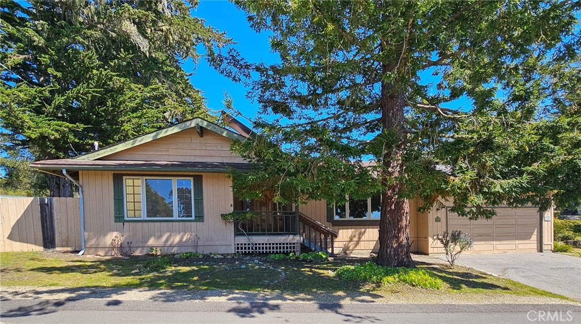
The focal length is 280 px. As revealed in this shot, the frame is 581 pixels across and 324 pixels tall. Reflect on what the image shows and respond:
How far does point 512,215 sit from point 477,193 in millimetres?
7537

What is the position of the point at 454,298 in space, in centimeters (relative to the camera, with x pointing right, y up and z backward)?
(322, -268, -547)

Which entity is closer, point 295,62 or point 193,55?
point 295,62

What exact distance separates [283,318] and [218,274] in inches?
113

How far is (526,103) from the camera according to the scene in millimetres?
5961

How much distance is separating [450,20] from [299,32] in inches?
116

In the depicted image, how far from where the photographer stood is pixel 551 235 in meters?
11.4

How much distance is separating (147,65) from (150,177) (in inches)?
359

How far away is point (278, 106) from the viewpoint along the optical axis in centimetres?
736

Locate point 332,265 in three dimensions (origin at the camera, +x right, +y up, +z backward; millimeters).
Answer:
(1247, -3039, -8203)

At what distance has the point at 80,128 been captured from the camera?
12828 millimetres

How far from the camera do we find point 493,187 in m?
5.29

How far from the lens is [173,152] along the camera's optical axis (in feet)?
31.5

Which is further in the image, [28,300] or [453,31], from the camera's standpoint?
[453,31]

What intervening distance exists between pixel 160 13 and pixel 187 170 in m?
11.6

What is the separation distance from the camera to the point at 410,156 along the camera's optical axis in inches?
234

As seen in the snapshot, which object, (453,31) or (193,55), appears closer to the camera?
(453,31)

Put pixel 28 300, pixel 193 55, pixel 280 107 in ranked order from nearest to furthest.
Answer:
pixel 28 300 → pixel 280 107 → pixel 193 55

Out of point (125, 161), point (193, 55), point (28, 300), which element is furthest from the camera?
point (193, 55)

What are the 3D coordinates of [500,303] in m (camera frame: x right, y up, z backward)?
(3.97, -2.68, -5.27)

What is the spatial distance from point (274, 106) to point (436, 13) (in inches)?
160

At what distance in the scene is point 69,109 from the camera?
13.1m

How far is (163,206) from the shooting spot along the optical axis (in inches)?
358
